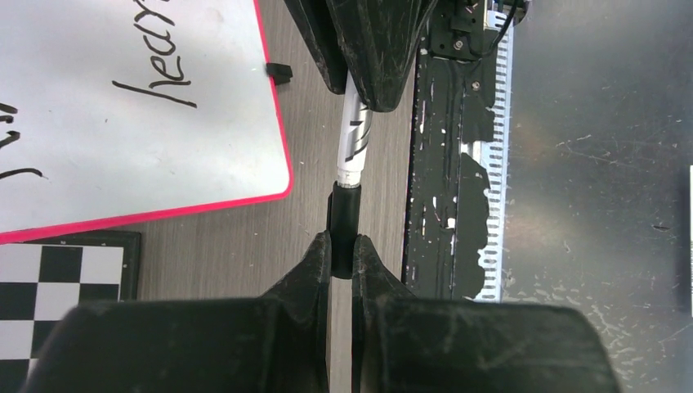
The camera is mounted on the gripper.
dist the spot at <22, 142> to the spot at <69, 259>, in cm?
approx. 19.7cm
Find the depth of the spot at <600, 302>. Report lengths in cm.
approx. 47.3cm
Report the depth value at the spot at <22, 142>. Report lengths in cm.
approx. 19.0cm
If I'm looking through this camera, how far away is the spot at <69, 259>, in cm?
approx. 33.9cm
